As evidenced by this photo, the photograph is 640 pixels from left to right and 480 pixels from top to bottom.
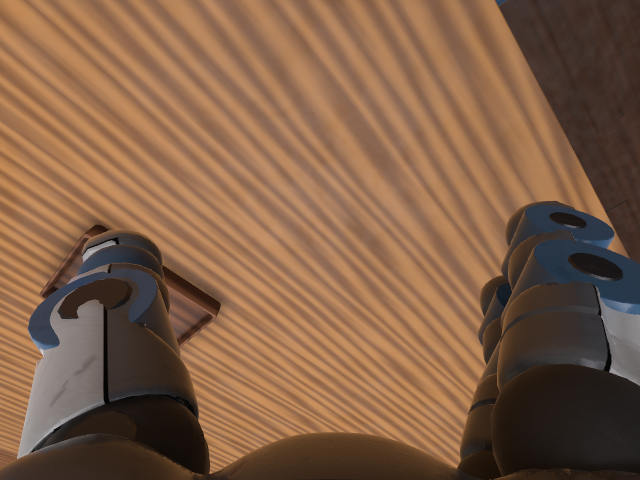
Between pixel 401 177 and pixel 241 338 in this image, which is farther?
pixel 241 338

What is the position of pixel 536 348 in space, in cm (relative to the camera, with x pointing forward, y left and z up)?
(5.2, -3.7, -1.9)

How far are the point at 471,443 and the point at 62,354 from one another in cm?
9.0

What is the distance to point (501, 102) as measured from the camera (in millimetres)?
268

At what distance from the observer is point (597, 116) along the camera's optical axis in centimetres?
111.4

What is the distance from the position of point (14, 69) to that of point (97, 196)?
11.9 centimetres

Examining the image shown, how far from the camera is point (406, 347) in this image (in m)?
0.44

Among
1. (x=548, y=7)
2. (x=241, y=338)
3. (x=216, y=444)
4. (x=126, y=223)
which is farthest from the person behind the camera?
(x=548, y=7)

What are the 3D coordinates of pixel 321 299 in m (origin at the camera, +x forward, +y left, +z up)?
(0.396, -0.002, -0.077)

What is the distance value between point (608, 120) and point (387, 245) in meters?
1.32

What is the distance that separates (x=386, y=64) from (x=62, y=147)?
1.017 feet

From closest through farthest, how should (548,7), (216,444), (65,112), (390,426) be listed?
(65,112)
(390,426)
(216,444)
(548,7)

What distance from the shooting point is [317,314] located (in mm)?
410

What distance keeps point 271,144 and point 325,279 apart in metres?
0.17

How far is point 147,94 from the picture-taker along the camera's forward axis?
26.8 cm

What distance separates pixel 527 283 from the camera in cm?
7.1

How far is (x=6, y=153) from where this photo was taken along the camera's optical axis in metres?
0.30

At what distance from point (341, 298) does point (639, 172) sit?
153.9 centimetres

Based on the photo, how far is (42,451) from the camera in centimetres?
3.8

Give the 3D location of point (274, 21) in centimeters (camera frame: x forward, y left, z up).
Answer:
(23.9, 3.5, 17.0)

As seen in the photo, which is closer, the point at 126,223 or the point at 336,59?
the point at 336,59

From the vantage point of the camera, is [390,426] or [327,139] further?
[390,426]

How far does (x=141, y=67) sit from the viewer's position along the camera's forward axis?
0.843ft
